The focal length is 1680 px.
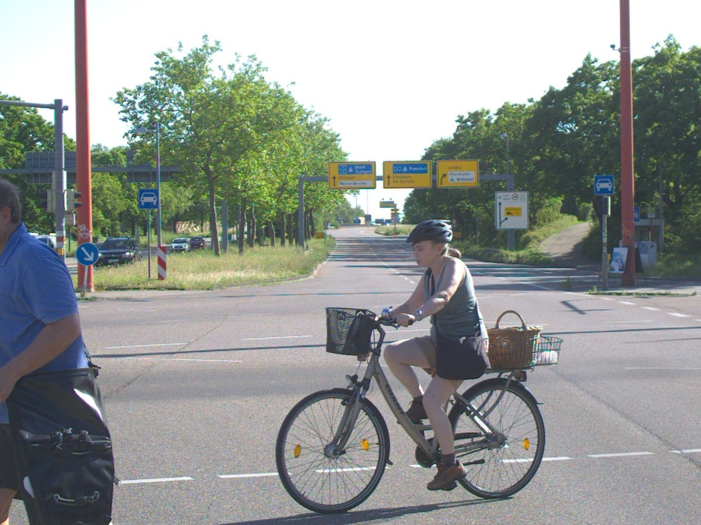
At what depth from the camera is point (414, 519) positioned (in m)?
9.55

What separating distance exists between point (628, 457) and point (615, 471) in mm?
860

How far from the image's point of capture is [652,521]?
370 inches

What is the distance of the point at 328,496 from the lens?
930cm

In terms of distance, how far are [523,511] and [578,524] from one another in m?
0.46

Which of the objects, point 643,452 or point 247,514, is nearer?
point 247,514

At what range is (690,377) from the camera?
743 inches

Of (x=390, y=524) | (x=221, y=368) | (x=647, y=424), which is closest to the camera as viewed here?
(x=390, y=524)

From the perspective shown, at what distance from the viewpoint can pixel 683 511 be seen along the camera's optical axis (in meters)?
9.79

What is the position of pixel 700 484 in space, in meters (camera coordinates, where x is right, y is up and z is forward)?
(2.25, -1.42, 10.84)

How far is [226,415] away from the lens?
577 inches

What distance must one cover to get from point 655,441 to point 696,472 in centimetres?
179

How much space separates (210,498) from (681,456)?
3.84 meters

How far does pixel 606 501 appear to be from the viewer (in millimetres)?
10178

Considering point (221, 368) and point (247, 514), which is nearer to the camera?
point (247, 514)

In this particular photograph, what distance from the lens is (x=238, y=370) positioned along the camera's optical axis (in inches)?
769

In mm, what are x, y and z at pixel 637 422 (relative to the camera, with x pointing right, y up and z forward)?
(2451, -1356, 14416)

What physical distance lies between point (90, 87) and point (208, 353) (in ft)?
88.1

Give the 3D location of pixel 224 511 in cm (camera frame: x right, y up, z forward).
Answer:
(-73, -144, 981)

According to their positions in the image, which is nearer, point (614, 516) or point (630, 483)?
point (614, 516)

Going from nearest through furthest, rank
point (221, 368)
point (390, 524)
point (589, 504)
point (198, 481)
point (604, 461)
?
point (390, 524), point (589, 504), point (198, 481), point (604, 461), point (221, 368)

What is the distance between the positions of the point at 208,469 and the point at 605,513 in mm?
2953

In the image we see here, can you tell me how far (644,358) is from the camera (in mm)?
21331
